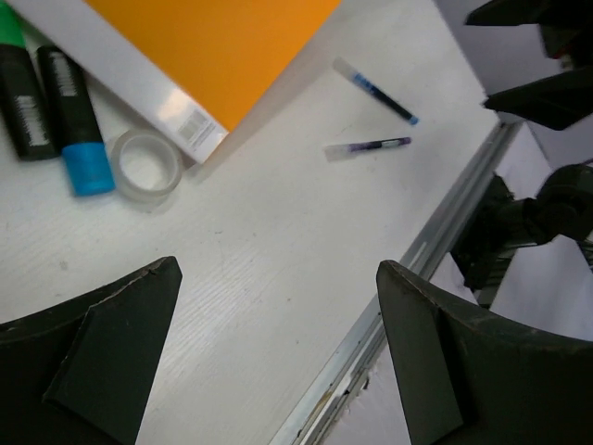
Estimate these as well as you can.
If the blue-capped highlighter seen at column 69, row 120 slid a bit rightward in the camera's view, would the room between it and the gripper become larger or smaller?
(A) larger
(B) smaller
-> B
Should a hand pushing the green-capped highlighter seen at column 18, row 102 toward the gripper rest on its left side, camera's view?
(A) yes
(B) no
-> A
Laying a cloth over one half of the frame, right or left, which half leaves the green-capped highlighter seen at column 18, row 102 uncovered?
(A) left
(B) right
-> B
Which side of centre would the blue-capped highlighter seen at column 69, row 120 appear on in a copy of this photo wrongly mirrored left-to-right twice, right or left?
(A) left
(B) right
-> A
